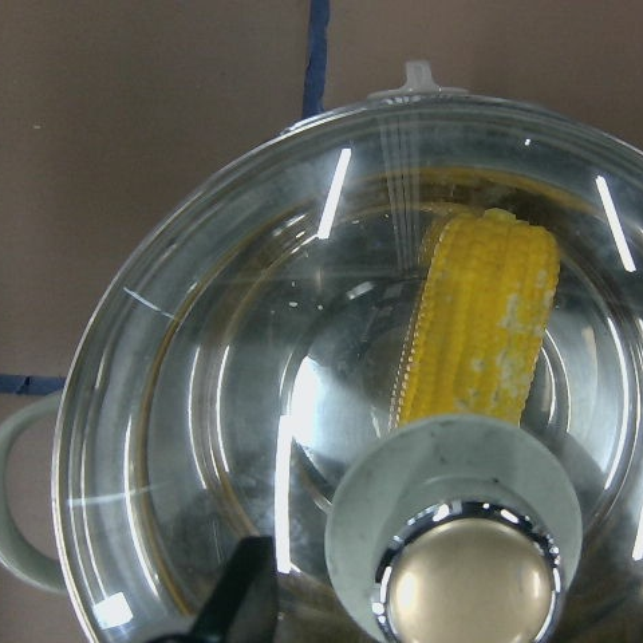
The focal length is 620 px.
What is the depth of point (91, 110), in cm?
30.5
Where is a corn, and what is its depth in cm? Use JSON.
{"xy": [488, 291], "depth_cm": 23.1}
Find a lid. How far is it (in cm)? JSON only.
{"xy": [236, 371], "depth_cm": 26.7}
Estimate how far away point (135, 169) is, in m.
0.310
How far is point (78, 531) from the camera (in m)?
0.193
